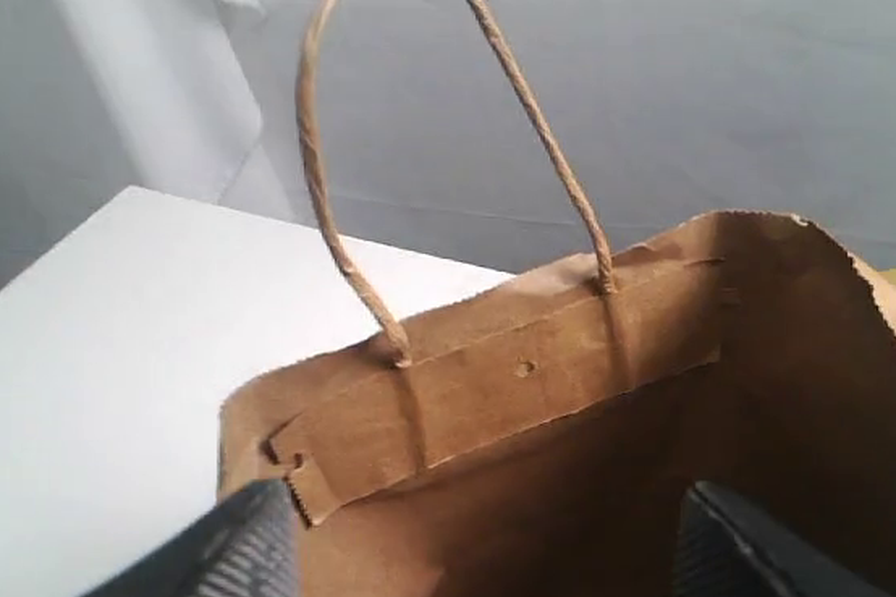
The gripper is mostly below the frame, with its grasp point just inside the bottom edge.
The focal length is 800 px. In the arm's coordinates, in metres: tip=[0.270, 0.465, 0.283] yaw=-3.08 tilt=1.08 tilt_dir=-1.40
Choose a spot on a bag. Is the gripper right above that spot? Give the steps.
Bag: pixel (487, 461)
Where the gripper would land: below the picture
Error right in the picture ≈ -0.018 m
Error up in the picture ≈ 0.101 m
Picture right, in the arm's axes = (cos(yaw), sin(yaw)) = (cos(-3.08), sin(-3.08)) = (-0.998, -0.062)
Picture up, in the arm's axes = (-sin(yaw), cos(yaw)) = (0.062, -0.998)
Move = error right × picture right + error up × picture up = -0.018 × (-0.998, -0.062) + 0.101 × (0.062, -0.998) = (0.024, -0.100) m
Target = tip + move = (0.270, 0.465) + (0.024, -0.100) = (0.294, 0.365) m
Distance to move = √(0.024² + (-0.100)²) = 0.103 m
Lined up (within 0.02 m)? 0.103 ≥ 0.02, so no
